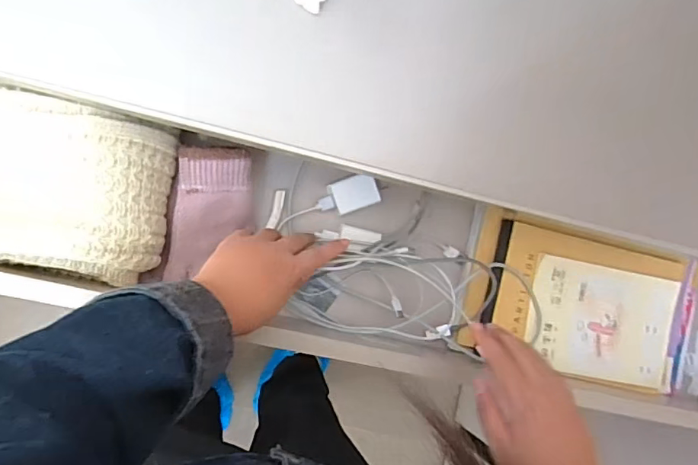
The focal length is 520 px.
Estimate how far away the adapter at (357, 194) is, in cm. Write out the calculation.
Edge pixels: (332, 201), (377, 185)
Physical size ≈ 5.0 cm
Size in pixels = sqrt((377 - 332)^2 + (201 - 185)^2) = 48 px
Distance = focal length * physical size / size in pixels = 520 * 5.0 / 48 = 54.2 cm
